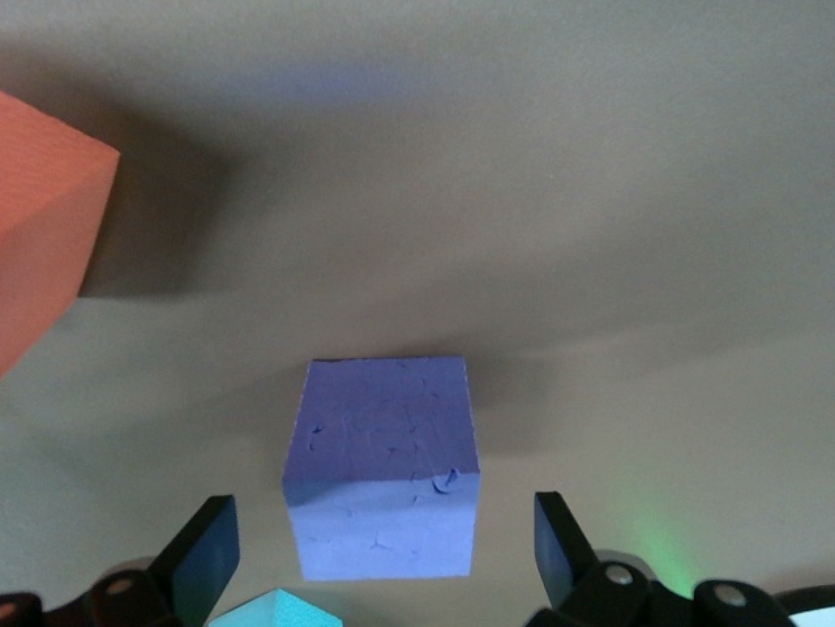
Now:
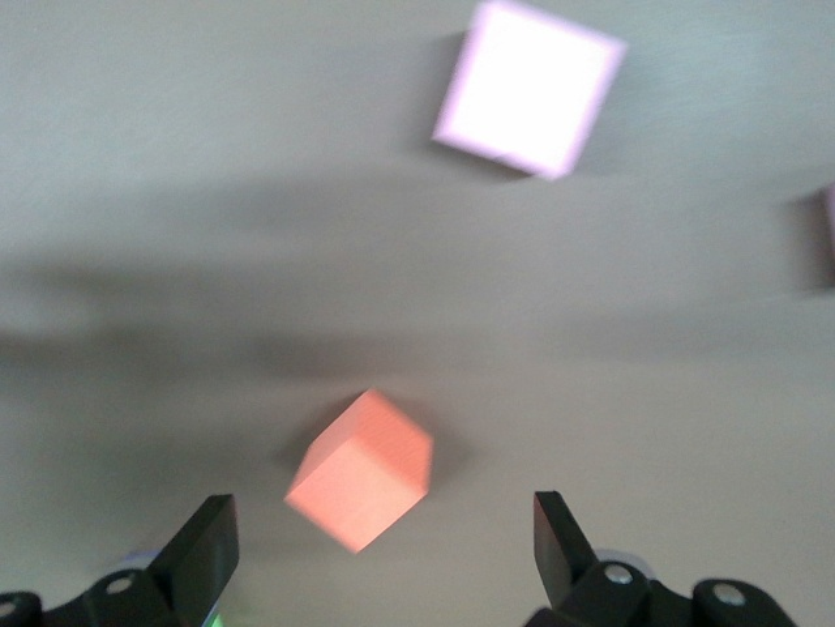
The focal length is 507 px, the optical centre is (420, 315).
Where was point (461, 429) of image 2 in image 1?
[176, 92]
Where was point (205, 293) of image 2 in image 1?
out of view
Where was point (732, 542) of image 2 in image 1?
[815, 247]
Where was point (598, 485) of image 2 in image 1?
[528, 173]
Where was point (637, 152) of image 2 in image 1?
out of view
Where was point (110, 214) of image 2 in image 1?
out of view
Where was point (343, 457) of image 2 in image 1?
out of view
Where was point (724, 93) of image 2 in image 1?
out of view
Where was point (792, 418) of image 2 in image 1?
out of view
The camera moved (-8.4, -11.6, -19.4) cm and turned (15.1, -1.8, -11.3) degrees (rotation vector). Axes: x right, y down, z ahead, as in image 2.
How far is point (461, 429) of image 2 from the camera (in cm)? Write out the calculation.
In image 1: (176, 92)
Lens distortion: small
Corrected for the turn = (176, 92) rotated by (-15.1, 1.8, 11.3) degrees = (246, 202)
Disparity in y = 202 − 429 = -227 px
Pixels from centre = 202 − 315 = -113 px
Depth = (focal length × move down − pixels from centre × move ahead) / disparity = (507 × (-11.6) − (-113) × (-19.4)) / (-227) = (-5881.2 − 2192.2) / (-227) = -8073.4 / (-227) = 35.6 cm
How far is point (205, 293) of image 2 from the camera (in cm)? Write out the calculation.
In image 1: out of view, so can't triangulate
Depth by eye ≈ 33.4 cm
